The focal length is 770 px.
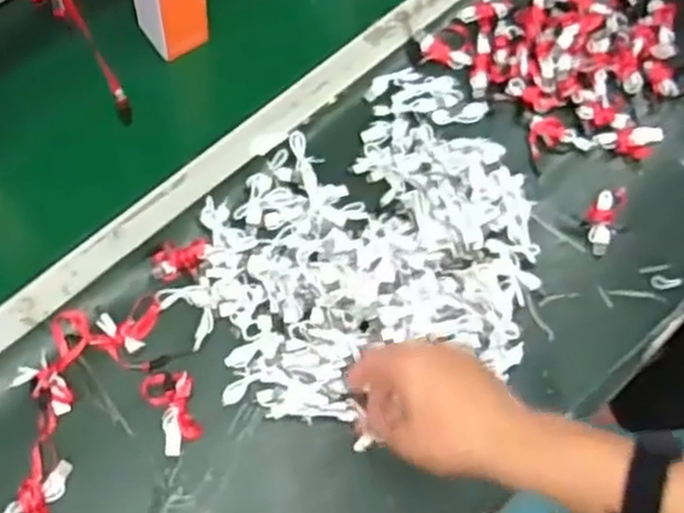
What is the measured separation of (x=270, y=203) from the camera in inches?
30.98

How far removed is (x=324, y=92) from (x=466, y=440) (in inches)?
17.89

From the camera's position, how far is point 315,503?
71.8 centimetres

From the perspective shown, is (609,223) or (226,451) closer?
(226,451)

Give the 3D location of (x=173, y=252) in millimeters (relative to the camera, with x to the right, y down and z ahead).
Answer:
(-169, -5, 768)

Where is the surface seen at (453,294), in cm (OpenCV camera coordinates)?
(10.5, 3.4, 76.3)

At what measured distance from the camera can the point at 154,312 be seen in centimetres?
74.9

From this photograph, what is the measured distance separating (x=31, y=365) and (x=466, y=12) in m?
0.608

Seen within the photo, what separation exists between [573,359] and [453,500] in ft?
0.597

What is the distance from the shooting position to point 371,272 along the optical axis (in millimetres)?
706

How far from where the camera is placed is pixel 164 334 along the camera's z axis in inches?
29.44

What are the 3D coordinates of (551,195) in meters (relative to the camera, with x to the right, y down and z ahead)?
(0.224, -0.068, 0.854)

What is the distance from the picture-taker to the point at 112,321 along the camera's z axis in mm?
742

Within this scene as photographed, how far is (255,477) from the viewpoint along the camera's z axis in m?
0.722

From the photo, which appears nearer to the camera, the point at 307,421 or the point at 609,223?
the point at 307,421

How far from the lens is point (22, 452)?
0.702m

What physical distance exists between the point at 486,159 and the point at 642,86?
22.3 cm

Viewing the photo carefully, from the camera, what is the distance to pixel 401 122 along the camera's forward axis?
0.845 metres

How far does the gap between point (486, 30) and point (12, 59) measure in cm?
54.1

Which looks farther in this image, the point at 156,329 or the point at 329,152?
the point at 329,152

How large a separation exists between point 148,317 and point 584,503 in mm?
428
